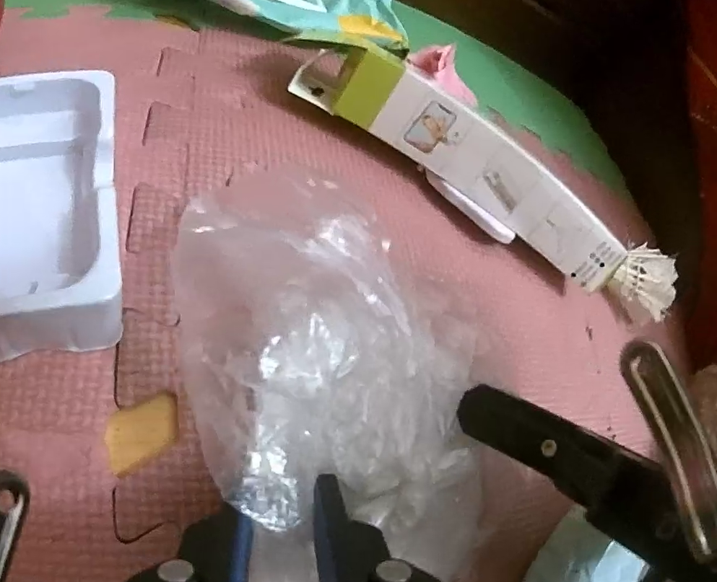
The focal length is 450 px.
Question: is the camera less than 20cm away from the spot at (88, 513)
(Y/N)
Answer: Y

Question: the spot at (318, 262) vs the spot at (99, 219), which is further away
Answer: spot at (318, 262)

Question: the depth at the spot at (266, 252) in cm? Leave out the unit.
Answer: 13.8

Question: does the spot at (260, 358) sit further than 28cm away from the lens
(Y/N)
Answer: N

